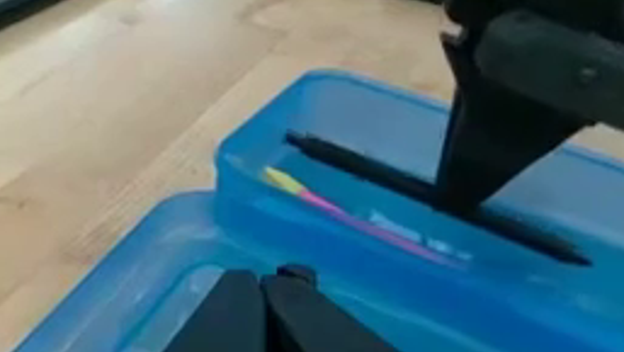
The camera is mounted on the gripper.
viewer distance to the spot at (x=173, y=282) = 302 mm
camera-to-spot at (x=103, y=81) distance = 463 mm
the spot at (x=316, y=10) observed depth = 638 mm
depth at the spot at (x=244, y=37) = 560 mm
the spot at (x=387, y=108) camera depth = 416 mm
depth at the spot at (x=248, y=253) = 324 mm
